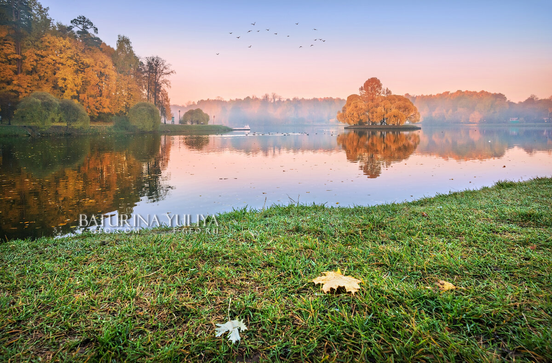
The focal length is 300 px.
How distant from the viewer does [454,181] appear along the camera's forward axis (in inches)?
403

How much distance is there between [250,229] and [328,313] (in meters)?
2.10

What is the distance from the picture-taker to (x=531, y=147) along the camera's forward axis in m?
22.7

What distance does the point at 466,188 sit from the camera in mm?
8430

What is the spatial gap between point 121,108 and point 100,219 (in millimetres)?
49393

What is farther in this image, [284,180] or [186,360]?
[284,180]

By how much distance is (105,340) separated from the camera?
172 centimetres

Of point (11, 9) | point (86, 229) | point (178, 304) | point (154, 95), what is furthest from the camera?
point (154, 95)

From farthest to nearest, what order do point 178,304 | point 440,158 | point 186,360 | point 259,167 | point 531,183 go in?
point 440,158, point 259,167, point 531,183, point 178,304, point 186,360

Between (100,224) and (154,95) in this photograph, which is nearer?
(100,224)

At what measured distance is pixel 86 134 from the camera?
123 feet

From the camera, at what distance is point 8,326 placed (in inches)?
73.7

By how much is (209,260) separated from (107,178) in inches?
356

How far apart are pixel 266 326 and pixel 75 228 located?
5.18 metres

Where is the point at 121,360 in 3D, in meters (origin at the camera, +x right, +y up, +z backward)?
(-0.84, -0.97, -1.64)

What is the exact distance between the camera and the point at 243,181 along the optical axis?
33.5 ft

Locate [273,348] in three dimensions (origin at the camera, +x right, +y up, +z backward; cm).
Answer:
(-1, -93, -169)

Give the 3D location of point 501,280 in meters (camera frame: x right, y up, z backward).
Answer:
(1.74, -0.77, -2.33)

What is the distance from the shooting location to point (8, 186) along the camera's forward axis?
28.7 feet

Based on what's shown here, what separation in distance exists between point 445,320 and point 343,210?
360 cm

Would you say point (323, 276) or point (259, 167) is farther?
point (259, 167)

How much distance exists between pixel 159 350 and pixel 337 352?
983mm

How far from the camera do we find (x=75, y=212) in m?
6.47
